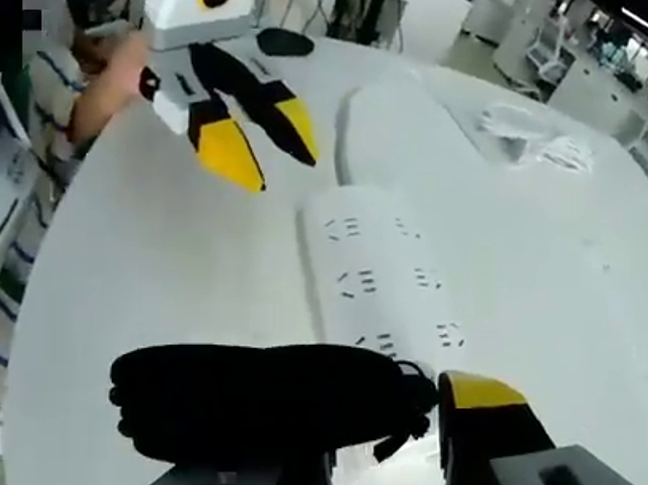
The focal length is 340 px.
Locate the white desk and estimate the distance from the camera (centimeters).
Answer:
[154,278], 22.1 centimeters

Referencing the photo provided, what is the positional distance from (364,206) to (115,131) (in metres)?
0.27

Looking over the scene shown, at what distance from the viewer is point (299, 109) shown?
189 mm

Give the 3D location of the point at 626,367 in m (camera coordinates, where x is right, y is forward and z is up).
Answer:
(0.311, 0.233, -0.142)

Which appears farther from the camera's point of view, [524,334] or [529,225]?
[529,225]

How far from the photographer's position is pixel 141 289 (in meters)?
0.21

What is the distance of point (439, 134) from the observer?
16.30 inches

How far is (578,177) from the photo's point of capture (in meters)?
0.45

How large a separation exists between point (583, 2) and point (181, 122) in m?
5.71

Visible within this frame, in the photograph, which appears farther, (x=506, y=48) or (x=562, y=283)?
(x=506, y=48)

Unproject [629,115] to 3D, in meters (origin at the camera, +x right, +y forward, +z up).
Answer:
(2.086, 1.511, 0.900)

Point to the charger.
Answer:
[257, 402]

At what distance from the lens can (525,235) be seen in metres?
0.33

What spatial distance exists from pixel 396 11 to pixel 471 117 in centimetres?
166.2

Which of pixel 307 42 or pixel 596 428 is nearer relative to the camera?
pixel 596 428

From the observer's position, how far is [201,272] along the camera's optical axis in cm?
23.4

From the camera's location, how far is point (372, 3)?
2.336ft

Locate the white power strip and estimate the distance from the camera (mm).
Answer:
[385,278], 238 mm

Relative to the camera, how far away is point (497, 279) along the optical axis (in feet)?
0.91

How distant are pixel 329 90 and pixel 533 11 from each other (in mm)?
3663
